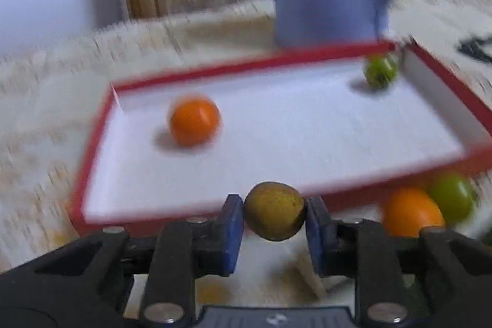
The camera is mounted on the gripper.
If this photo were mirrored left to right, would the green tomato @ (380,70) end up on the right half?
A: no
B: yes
A

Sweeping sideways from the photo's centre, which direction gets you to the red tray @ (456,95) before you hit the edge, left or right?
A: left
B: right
B

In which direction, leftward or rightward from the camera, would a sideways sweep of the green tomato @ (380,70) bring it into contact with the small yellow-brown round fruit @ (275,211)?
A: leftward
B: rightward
A

